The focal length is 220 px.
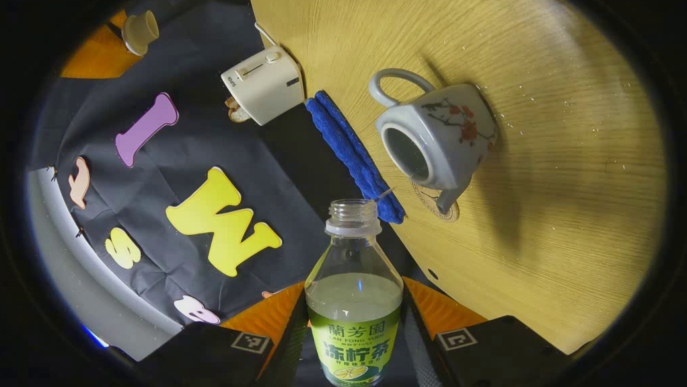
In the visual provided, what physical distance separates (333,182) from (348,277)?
50.4cm

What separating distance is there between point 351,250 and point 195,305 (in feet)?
3.19

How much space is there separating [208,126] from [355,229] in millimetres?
635

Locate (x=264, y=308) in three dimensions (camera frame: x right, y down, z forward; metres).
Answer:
(-0.041, 0.067, 0.091)

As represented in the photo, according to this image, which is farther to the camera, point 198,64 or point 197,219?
point 197,219

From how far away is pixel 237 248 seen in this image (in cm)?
60.1

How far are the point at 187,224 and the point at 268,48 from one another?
2.064 ft

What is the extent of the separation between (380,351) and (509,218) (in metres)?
0.15

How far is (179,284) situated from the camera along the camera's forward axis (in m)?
0.61

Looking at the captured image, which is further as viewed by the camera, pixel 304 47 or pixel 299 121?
pixel 299 121

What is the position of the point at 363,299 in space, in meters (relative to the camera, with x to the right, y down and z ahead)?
(0.009, 0.059, 0.093)

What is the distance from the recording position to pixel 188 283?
61.3cm

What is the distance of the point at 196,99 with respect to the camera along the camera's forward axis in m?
0.48

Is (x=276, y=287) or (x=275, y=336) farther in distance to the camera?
(x=276, y=287)

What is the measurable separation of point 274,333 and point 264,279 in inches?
26.57

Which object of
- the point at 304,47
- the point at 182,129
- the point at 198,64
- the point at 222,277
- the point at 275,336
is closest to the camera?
the point at 275,336

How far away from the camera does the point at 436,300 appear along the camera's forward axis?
0.09 metres

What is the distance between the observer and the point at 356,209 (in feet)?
0.35

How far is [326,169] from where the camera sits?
1.933 ft

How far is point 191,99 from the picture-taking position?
47.0 cm

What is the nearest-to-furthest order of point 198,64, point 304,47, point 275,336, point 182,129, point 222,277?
1. point 275,336
2. point 304,47
3. point 198,64
4. point 182,129
5. point 222,277

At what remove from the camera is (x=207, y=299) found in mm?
638

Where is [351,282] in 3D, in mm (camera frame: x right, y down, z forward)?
(4, 50, 98)
